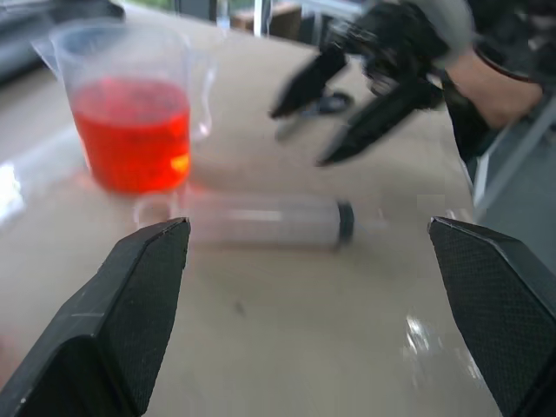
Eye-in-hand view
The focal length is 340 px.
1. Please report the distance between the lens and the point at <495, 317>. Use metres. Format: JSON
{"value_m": 0.070}
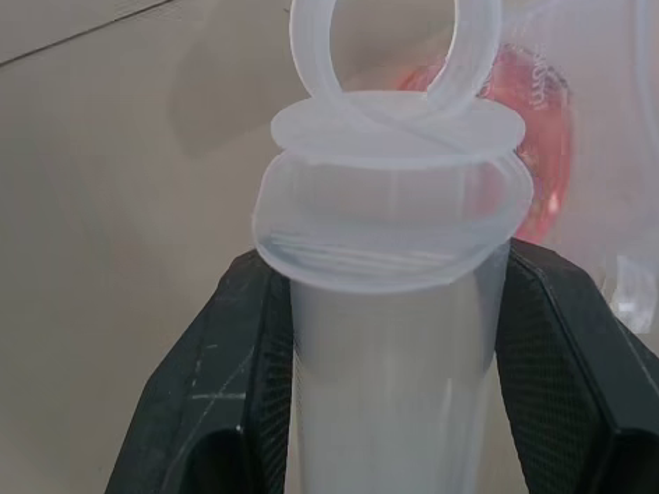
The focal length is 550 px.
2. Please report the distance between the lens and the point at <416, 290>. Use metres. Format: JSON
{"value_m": 0.077}
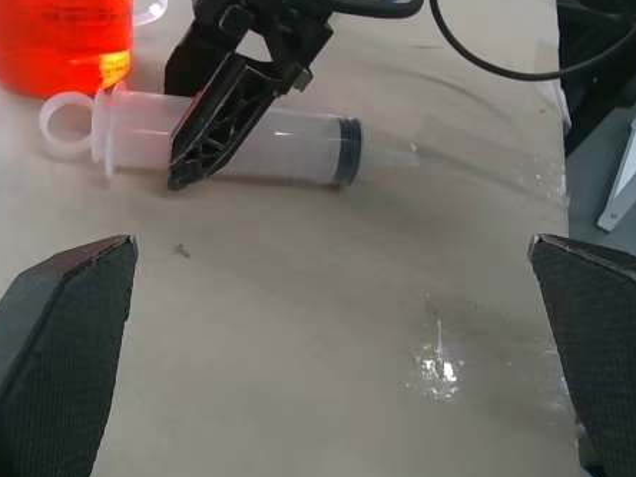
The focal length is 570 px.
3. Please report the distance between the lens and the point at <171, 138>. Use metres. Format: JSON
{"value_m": 0.249}
